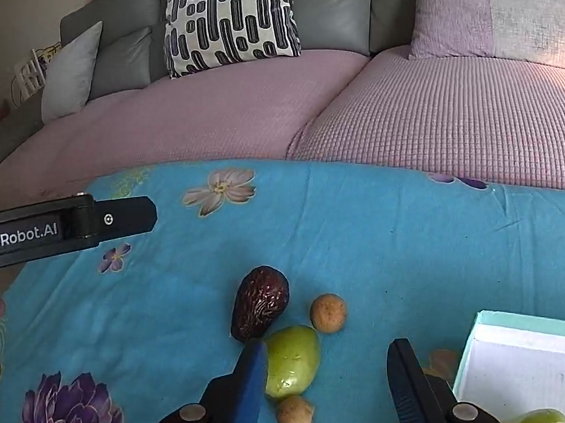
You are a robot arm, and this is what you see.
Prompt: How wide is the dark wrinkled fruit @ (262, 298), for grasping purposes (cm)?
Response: 3.4 cm wide.

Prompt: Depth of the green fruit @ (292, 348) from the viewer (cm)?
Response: Somewhere near 19.9 cm.

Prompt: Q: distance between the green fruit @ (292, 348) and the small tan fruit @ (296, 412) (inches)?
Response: About 1.5 in, straight-line.

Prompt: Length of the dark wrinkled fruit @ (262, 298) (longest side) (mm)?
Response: Maybe 57 mm.

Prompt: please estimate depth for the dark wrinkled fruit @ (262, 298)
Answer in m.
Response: That's 0.233 m.

